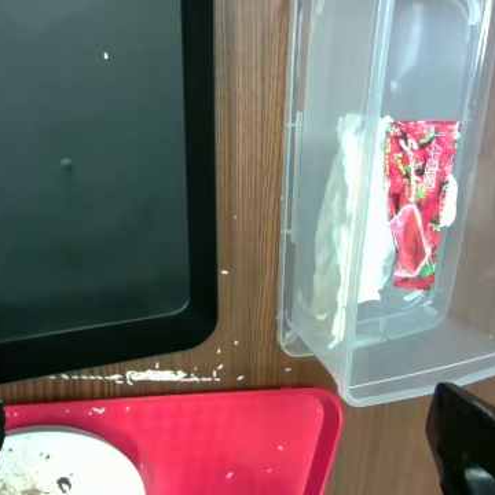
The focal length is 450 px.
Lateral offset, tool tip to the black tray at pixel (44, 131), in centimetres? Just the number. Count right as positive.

-11.0

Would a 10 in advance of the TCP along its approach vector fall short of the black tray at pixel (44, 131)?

No

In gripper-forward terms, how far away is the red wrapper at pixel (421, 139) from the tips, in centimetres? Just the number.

26.7

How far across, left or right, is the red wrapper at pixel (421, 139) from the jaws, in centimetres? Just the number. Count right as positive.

15.5

